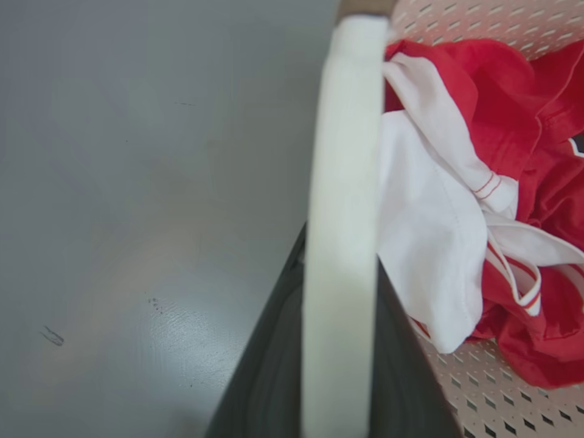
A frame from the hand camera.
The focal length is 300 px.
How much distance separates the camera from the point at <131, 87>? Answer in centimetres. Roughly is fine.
Approximately 24 centimetres
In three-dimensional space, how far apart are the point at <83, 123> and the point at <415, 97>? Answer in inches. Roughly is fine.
Approximately 10 inches
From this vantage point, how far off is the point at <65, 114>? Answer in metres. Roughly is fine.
Approximately 0.24 metres
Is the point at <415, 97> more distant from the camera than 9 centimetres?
Yes
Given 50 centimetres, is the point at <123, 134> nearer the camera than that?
Yes
